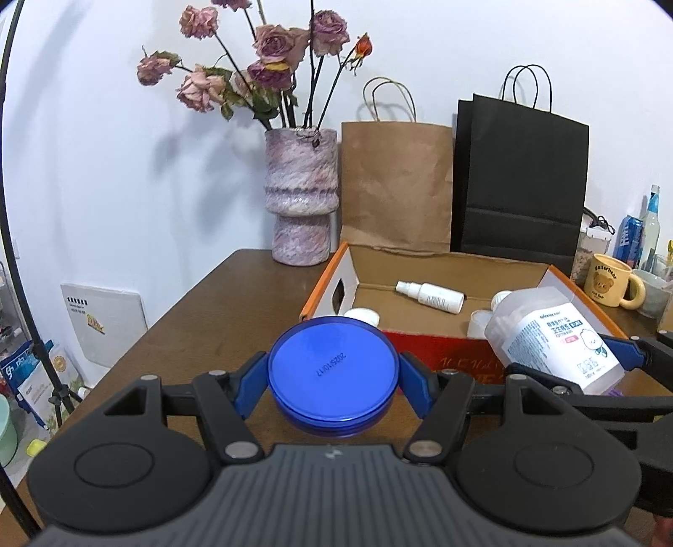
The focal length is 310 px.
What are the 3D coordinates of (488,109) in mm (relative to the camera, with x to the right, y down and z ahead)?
(254, -283, 418)

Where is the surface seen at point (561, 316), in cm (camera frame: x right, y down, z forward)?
(13.5, 2.1, 15.1)

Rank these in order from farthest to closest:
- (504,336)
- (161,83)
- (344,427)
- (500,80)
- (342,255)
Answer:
(161,83)
(500,80)
(342,255)
(504,336)
(344,427)

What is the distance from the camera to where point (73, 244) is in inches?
28.75

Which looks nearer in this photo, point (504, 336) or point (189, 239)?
point (504, 336)

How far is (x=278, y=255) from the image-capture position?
564 millimetres

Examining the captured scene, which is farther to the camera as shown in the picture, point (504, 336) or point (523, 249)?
point (523, 249)

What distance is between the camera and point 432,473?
5.1 centimetres

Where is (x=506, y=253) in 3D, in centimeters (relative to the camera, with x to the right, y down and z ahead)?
(30.7, -4.8, 50.0)

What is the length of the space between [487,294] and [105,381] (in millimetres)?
516

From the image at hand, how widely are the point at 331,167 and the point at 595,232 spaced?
0.532m

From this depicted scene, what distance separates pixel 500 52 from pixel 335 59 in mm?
344

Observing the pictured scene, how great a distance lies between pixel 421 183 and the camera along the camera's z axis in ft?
1.701

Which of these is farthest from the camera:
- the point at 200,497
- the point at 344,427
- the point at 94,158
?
the point at 94,158

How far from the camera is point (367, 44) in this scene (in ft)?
1.018

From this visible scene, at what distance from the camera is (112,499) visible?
0.116 ft

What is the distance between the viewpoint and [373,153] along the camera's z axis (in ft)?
1.724

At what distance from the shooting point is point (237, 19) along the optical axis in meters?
0.470

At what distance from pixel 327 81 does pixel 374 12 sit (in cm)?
18.7

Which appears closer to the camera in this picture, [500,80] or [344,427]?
[344,427]

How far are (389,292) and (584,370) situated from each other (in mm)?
346

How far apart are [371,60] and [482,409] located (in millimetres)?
618

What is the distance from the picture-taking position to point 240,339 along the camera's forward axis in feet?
1.129
